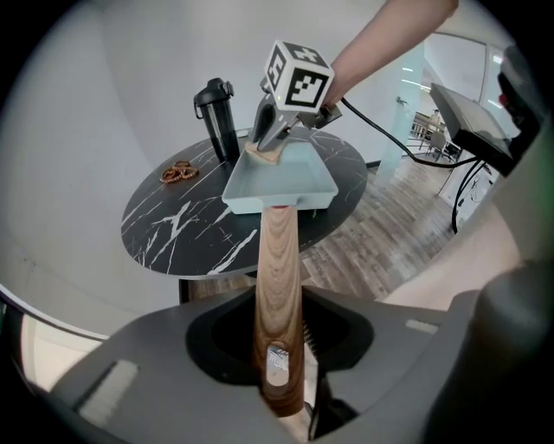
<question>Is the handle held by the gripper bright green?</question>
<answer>No, the handle is brown with a wood-grain look.</answer>
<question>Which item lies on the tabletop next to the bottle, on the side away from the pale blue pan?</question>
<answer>A brown beaded loop lies next to the bottle.</answer>
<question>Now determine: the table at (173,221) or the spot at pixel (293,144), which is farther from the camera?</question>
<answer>spot at pixel (293,144)</answer>
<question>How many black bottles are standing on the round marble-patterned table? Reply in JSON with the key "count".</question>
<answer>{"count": 1}</answer>
